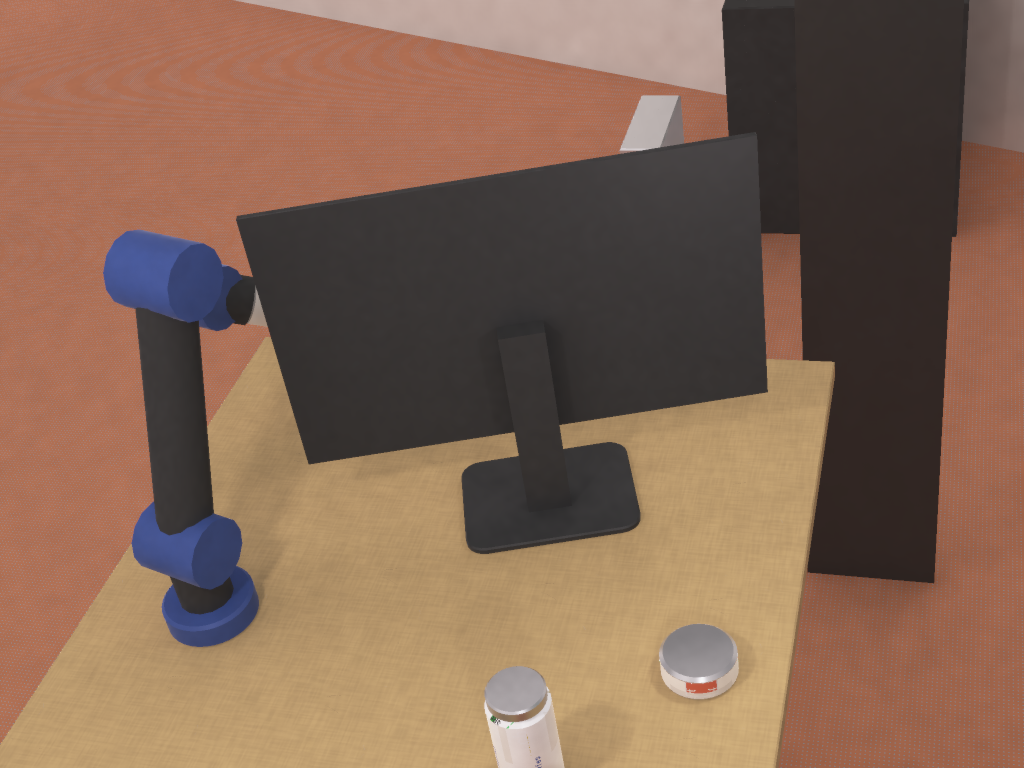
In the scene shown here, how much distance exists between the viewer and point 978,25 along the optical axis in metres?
4.02

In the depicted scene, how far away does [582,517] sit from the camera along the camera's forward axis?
179.5 cm

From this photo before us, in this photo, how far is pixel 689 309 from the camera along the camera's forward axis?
1681 mm

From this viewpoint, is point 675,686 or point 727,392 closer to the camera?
point 675,686

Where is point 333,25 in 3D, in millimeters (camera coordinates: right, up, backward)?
(-697, 1401, -5625)

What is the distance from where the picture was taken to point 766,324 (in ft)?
12.04

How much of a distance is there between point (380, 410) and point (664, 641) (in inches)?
17.29

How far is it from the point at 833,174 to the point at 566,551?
95.1 centimetres

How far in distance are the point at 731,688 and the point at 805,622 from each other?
1.35 meters

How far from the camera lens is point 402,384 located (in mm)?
1715

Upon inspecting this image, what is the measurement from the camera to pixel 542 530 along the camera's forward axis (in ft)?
5.86

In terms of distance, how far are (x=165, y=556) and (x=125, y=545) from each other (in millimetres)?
1763

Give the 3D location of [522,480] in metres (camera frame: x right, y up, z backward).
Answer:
(0.014, -0.125, -1.867)

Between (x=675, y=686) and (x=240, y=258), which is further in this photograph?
(x=240, y=258)

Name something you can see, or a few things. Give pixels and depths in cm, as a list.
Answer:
- jar (522, 720): 139.9 cm

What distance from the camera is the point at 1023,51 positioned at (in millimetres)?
3982

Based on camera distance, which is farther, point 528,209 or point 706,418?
point 706,418

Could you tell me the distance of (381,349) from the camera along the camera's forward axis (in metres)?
1.68
